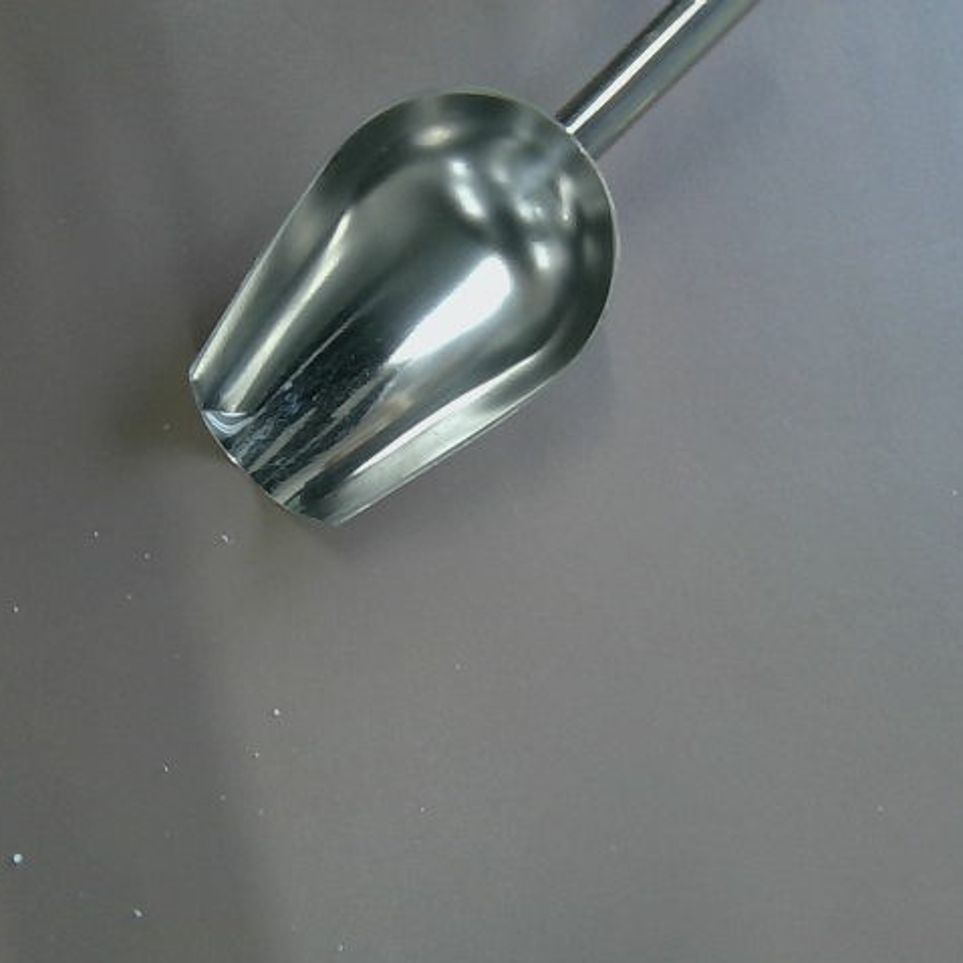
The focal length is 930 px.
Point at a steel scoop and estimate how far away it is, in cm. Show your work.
Position in the image: (416, 303)
Edges: (355, 131), (600, 315)
Apparent size = √((600 − 355)² + (315 − 131)²) = 306 px
Actual size ≈ 9.3 cm
Depth = focal length × actual size ÷ apparent size = 930 × 9.3 ÷ 306 = 28.3 cm
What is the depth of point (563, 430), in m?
0.327
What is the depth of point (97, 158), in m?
0.317
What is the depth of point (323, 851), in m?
0.327
